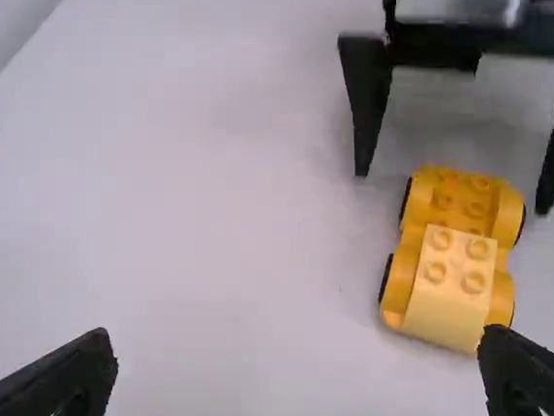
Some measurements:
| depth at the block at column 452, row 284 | 6.3 inches. |
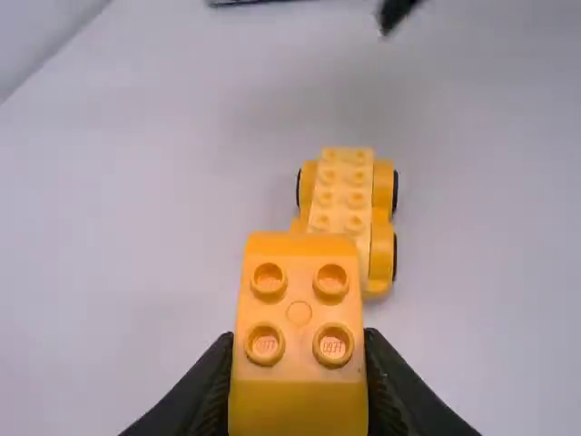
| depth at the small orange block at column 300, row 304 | 3.6 inches. |
